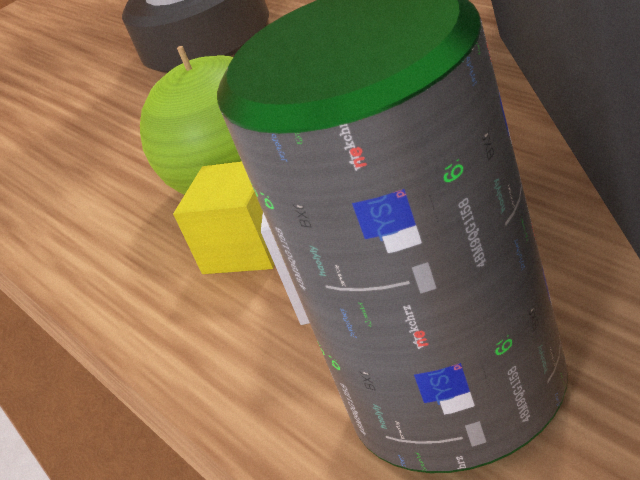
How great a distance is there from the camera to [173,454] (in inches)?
39.93

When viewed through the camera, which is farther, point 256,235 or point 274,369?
point 256,235

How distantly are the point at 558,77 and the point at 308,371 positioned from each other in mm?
140

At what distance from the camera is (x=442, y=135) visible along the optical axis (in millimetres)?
237

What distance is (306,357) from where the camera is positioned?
0.36 m

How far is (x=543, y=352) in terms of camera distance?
0.937 feet

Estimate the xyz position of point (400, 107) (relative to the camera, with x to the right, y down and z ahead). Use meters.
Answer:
(0.017, -0.029, 0.229)

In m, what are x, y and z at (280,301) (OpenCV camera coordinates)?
(-0.014, 0.022, 0.387)

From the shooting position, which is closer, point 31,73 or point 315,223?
point 315,223

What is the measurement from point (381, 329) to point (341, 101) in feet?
0.21

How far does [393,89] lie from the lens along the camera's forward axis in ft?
0.75

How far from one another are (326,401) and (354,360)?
0.06 m

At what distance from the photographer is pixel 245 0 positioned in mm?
575

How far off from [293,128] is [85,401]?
0.75m

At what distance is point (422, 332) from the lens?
0.860ft

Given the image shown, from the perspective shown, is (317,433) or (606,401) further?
(317,433)

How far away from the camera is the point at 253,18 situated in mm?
582

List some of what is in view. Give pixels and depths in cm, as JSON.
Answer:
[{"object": "cube", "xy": [223, 221], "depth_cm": 39.5}]
